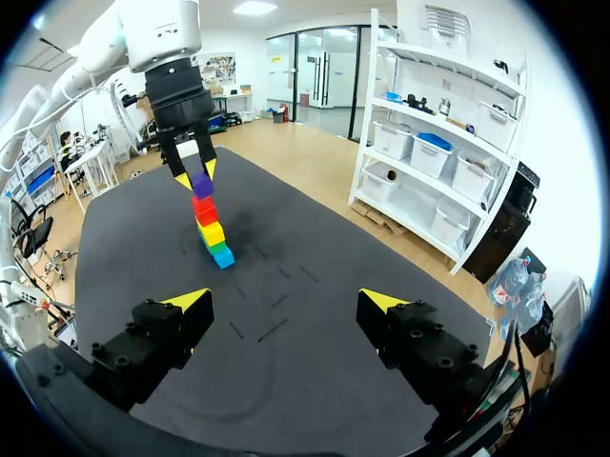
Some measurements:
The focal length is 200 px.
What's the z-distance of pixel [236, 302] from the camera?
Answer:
307 millimetres.
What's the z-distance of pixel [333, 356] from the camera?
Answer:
242 millimetres.
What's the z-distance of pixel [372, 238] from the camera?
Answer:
435 millimetres.
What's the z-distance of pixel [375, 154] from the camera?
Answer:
1366 millimetres.
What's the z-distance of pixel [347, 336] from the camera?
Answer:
266 millimetres.
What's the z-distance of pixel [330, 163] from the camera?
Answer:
2494 millimetres.
